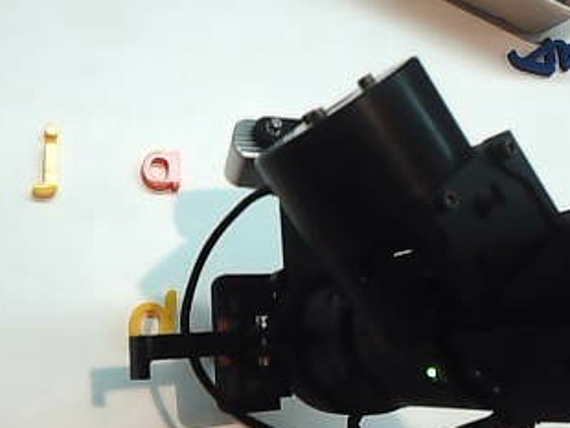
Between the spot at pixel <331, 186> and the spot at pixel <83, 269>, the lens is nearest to the spot at pixel <331, 186>.
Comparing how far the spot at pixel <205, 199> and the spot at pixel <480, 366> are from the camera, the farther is the spot at pixel <205, 199>.
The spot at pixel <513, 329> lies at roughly 0.22 m from the camera.
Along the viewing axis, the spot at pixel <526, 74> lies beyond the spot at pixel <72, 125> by 0.13 m.
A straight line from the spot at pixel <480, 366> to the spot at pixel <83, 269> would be 0.26 m long.
